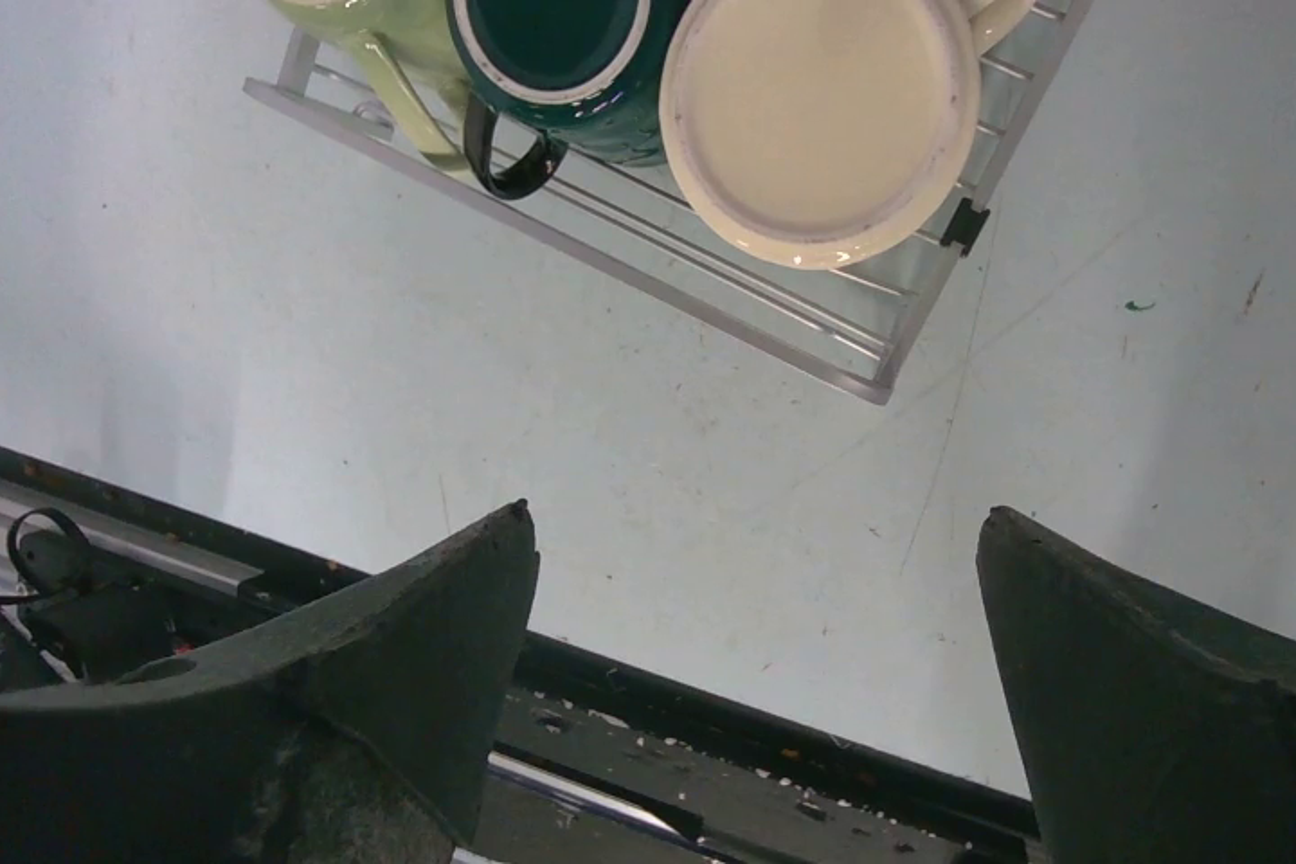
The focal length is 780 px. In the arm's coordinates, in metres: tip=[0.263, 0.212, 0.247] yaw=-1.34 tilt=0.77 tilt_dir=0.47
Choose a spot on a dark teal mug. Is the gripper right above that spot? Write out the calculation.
Dark teal mug: at (562, 58)
Where the gripper would land: (868, 397)
Offset right in the image ~ -0.091 m
Offset up in the image ~ 0.123 m
Image right, in the arm's axes = (cos(yaw), sin(yaw)) = (cos(-1.34), sin(-1.34)) = (0.229, -0.973)
Image up, in the arm's axes = (-sin(yaw), cos(yaw)) = (0.973, 0.229)
Move = offset right * image right + offset up * image up = -0.091 * (0.229, -0.973) + 0.123 * (0.973, 0.229) = (0.099, 0.117) m
Goal = tip + move = (0.263, 0.212) + (0.099, 0.117) = (0.362, 0.329) m
Length of the move = sqrt(0.099**2 + 0.117**2) = 0.153 m
Lined up (within 0.02 m)? 0.153 >= 0.02, so no
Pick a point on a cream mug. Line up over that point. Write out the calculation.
Cream mug: at (816, 89)
Where the gripper would land: (868, 397)
Offset right in the image ~ -0.007 m
Offset up in the image ~ 0.110 m
Image right, in the arm's axes = (cos(yaw), sin(yaw)) = (cos(-1.34), sin(-1.34)) = (0.229, -0.973)
Image up, in the arm's axes = (-sin(yaw), cos(yaw)) = (0.973, 0.229)
Move = offset right * image right + offset up * image up = -0.007 * (0.229, -0.973) + 0.110 * (0.973, 0.229) = (0.105, 0.032) m
Goal = tip + move = (0.263, 0.212) + (0.105, 0.032) = (0.368, 0.244) m
Length of the move = sqrt(0.105**2 + 0.032**2) = 0.110 m
Already lined up (within 0.02 m)? 0.110 >= 0.02, so no
